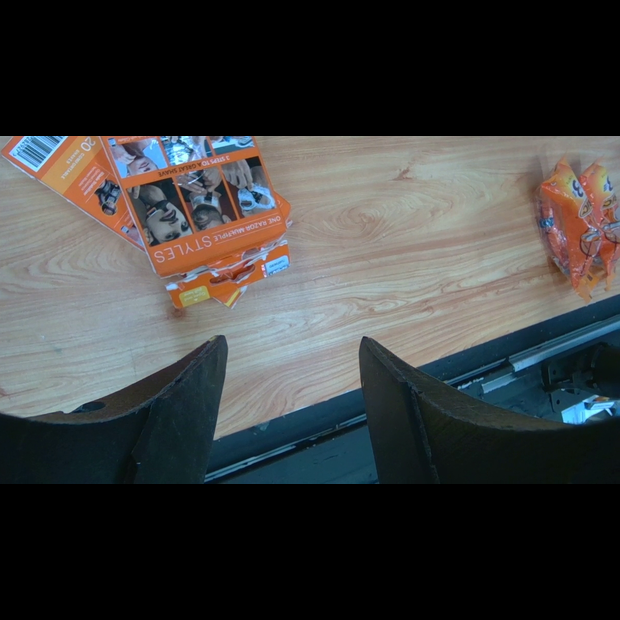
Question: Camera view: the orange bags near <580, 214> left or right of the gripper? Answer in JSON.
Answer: {"estimate": "right"}

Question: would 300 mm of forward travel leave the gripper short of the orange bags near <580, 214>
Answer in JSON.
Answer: {"estimate": false}

